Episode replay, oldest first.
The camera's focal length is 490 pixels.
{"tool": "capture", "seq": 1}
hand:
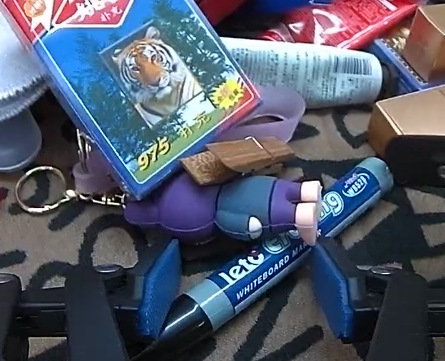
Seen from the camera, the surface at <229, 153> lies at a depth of 158 millimeters.
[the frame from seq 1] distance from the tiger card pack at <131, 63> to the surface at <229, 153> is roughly 44 millimeters
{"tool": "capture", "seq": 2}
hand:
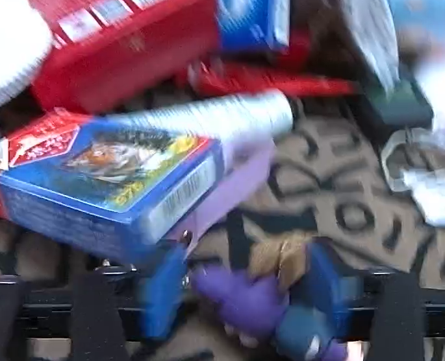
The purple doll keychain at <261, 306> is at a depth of 156 millimeters.
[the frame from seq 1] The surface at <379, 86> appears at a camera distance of 224 millimeters.
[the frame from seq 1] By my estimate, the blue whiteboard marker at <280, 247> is 158 millimeters from the camera.
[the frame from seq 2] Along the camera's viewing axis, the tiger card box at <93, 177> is 163 millimeters out.
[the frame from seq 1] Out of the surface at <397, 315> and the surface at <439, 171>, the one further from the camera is the surface at <439, 171>.
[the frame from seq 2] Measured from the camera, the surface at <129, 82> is 232 millimeters away.
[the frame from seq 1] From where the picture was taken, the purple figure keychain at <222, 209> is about 156 millimeters away.
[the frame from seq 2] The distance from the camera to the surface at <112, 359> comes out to 73 millimeters.
